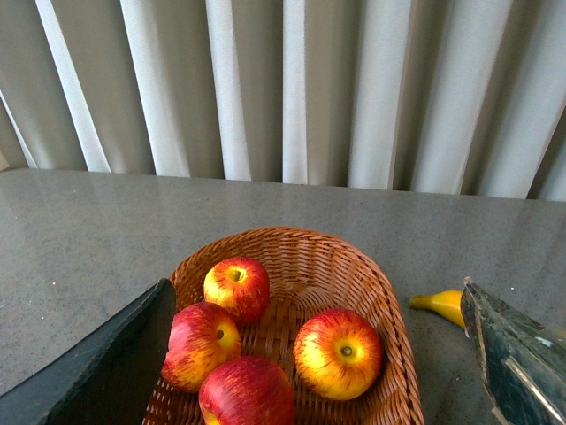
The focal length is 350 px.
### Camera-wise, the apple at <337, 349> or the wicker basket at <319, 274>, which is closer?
The apple.

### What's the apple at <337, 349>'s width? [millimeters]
73 mm.

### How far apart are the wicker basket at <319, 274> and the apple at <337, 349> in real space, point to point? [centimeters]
14.9 cm.

